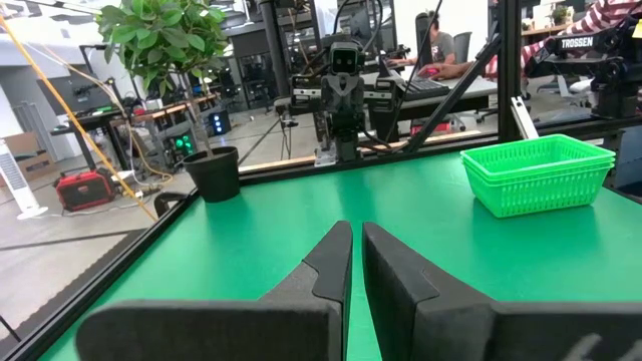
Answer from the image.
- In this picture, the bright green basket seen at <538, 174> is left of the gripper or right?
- Going by the photo, right.
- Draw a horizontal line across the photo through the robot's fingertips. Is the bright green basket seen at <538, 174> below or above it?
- In the photo, the bright green basket seen at <538, 174> is above the robot's fingertips.
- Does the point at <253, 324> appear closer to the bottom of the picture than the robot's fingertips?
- Yes.
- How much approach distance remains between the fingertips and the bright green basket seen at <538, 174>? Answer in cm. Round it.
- 30 centimeters ahead.
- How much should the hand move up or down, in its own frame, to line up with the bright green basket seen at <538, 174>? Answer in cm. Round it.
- Go 7 centimeters down.
